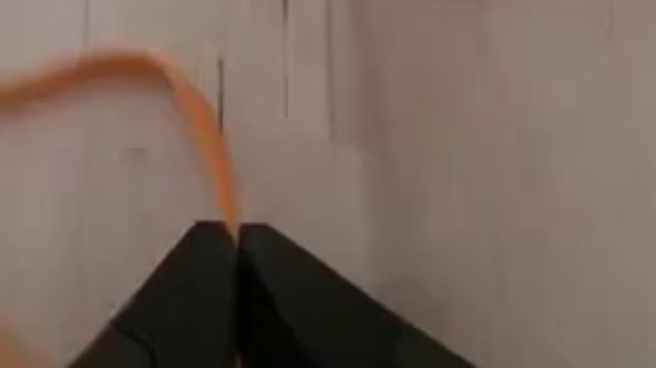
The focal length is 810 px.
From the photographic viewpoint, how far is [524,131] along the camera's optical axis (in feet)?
0.399

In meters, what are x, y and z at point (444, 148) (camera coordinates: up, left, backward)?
(0.005, -0.016, -0.121)

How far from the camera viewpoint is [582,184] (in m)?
0.120

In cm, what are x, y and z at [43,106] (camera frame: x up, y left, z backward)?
(1.2, 4.5, -12.3)

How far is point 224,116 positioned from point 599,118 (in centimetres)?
5.3

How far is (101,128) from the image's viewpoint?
0.122m

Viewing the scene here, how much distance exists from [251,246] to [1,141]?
51 mm

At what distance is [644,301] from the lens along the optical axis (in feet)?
0.382

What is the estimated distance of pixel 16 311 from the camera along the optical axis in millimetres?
116

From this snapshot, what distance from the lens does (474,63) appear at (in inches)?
4.89

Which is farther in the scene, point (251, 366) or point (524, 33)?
point (524, 33)

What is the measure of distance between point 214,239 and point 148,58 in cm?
4.0

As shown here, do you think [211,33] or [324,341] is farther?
[211,33]

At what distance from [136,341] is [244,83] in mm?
61

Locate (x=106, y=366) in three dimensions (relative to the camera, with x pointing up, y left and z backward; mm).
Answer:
(-15, 18, -66)

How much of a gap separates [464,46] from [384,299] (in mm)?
39

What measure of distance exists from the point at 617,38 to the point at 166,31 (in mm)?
66

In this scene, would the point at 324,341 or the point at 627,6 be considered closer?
the point at 324,341

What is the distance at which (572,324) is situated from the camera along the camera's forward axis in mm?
116

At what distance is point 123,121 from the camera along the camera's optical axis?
123 millimetres

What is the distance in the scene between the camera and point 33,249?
0.118 meters
